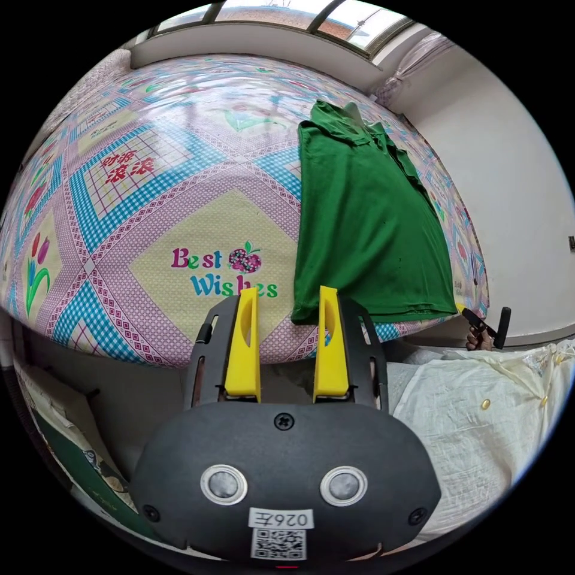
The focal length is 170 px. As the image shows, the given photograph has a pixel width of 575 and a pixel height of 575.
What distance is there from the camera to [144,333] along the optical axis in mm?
138

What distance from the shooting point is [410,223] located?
337 millimetres

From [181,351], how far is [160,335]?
0.03 m

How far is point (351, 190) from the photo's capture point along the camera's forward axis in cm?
26.9

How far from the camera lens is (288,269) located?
0.677 feet

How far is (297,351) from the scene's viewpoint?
0.644ft

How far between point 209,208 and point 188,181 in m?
0.06

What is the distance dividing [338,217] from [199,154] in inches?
9.39

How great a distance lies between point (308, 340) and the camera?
20.2 centimetres

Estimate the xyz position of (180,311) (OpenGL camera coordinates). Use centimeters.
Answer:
(-11.7, -1.9, -15.8)

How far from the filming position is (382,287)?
0.858ft

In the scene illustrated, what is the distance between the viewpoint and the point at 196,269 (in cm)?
17.1

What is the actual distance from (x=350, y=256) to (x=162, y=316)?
258 mm

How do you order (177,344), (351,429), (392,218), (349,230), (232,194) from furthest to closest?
(392,218) > (349,230) > (232,194) > (177,344) > (351,429)

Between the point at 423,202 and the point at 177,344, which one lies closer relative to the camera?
the point at 177,344

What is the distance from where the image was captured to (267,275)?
0.20 meters

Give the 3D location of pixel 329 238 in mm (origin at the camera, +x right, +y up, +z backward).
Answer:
(56, 77, -224)

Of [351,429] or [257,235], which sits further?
[257,235]

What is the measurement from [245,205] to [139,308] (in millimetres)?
178

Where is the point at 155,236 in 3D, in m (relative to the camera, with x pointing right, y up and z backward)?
(-0.159, 0.067, -0.155)

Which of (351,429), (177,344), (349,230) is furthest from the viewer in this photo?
(349,230)

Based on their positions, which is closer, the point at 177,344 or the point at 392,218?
the point at 177,344

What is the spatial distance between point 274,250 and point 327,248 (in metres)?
0.07
